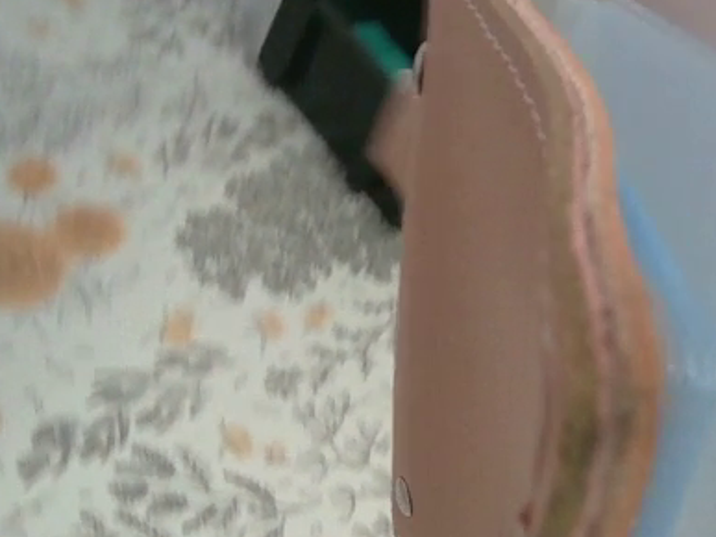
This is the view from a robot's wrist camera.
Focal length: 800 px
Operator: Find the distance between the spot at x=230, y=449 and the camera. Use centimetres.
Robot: The depth is 38.7 centimetres.
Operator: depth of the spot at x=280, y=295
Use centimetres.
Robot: Estimated at 45.1 centimetres.
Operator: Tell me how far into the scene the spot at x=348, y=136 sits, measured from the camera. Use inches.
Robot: Roughly 20.1 inches.
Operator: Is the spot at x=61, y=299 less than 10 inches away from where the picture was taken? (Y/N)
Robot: N
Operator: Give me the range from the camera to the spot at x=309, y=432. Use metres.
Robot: About 0.407 metres.
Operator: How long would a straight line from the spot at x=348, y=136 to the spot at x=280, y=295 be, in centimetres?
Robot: approx 11.9 centimetres
